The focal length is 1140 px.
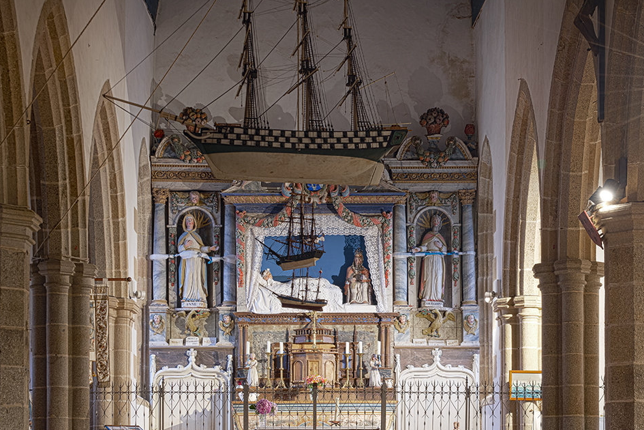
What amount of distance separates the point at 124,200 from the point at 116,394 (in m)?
2.97

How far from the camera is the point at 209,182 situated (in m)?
20.2

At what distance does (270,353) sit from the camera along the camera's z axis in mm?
19564

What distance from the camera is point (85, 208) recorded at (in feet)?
45.4

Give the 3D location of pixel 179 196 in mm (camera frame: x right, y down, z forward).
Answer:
(-2530, -321, 20326)

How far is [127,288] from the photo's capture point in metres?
18.0

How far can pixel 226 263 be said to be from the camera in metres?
20.1

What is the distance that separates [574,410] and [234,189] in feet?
29.2

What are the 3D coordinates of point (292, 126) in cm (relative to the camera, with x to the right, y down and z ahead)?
(-54, -163, 2109)

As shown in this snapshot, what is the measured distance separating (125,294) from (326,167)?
6.38m

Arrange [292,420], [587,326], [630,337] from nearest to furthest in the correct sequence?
[630,337] < [587,326] < [292,420]

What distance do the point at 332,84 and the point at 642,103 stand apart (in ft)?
38.1

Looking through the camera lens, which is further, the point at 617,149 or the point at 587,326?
the point at 587,326

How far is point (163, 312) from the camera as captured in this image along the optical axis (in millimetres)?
19939

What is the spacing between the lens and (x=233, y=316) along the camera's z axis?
65.5 feet

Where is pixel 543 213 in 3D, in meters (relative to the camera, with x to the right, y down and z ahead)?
(2.55, -0.01, 13.18)

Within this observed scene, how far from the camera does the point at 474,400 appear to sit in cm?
1972

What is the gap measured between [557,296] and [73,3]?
21.6 ft

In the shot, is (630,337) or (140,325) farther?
(140,325)

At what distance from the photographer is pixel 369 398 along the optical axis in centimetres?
1903

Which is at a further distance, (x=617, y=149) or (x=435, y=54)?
(x=435, y=54)

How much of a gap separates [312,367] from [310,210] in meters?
2.78

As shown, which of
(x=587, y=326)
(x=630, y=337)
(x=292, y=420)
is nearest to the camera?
(x=630, y=337)
